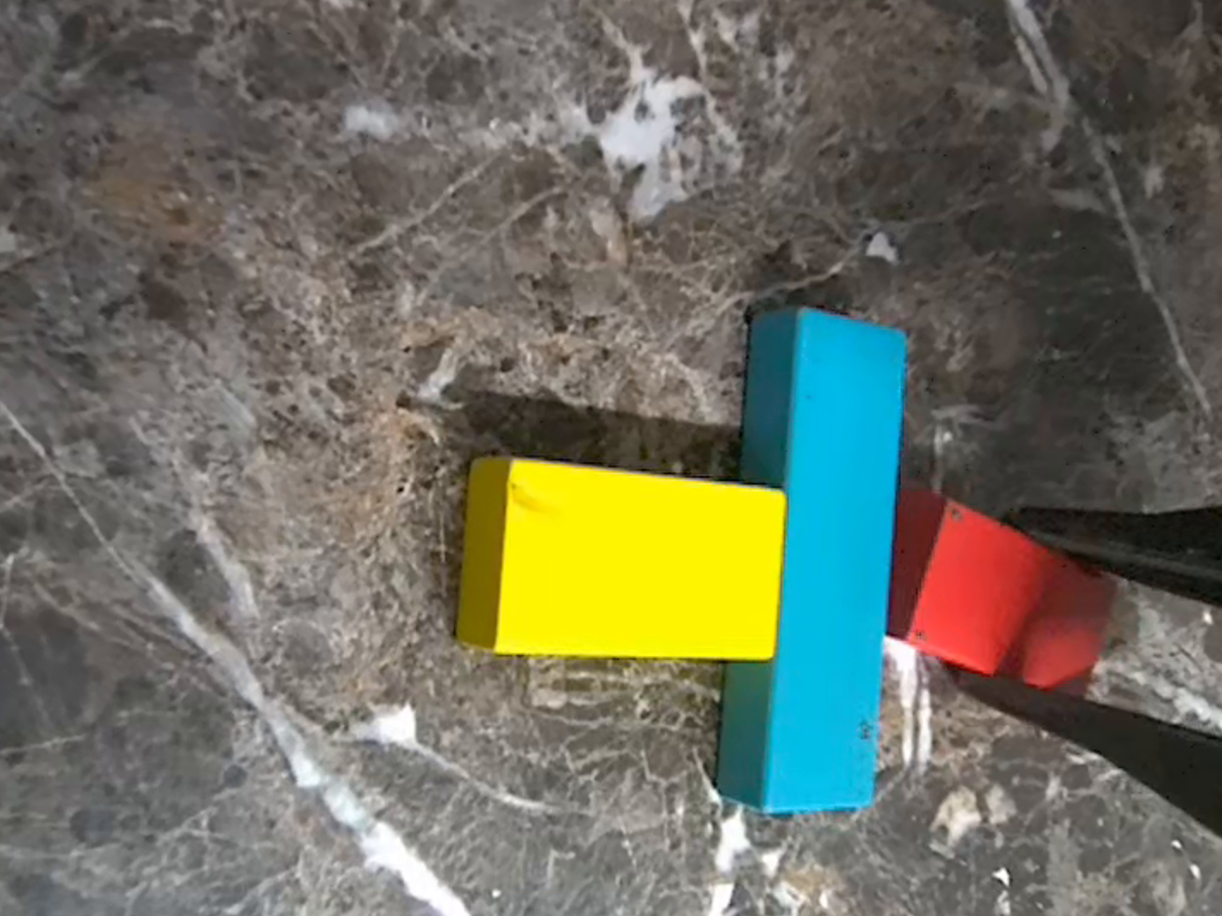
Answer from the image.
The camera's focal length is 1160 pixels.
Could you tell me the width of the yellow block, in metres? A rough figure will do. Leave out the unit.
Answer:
0.03
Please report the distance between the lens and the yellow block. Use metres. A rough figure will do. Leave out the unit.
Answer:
0.20
